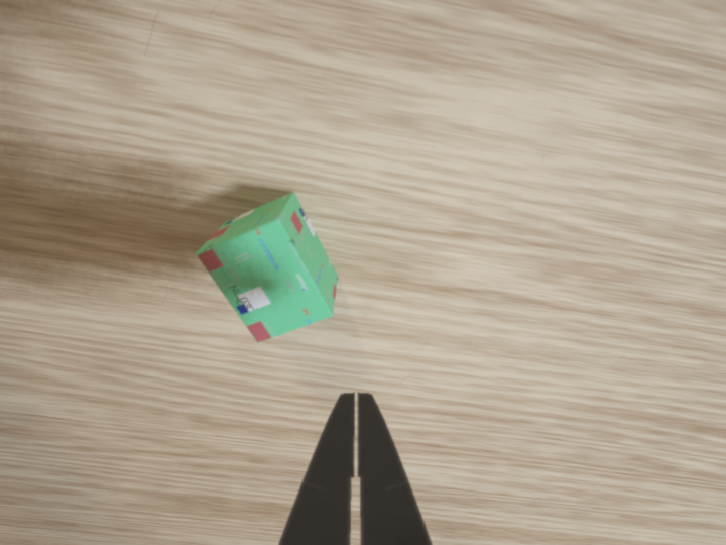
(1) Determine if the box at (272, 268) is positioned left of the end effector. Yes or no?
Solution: yes
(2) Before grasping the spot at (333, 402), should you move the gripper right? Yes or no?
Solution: no
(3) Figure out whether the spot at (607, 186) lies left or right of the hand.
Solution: right
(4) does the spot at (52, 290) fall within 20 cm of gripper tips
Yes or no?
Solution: no
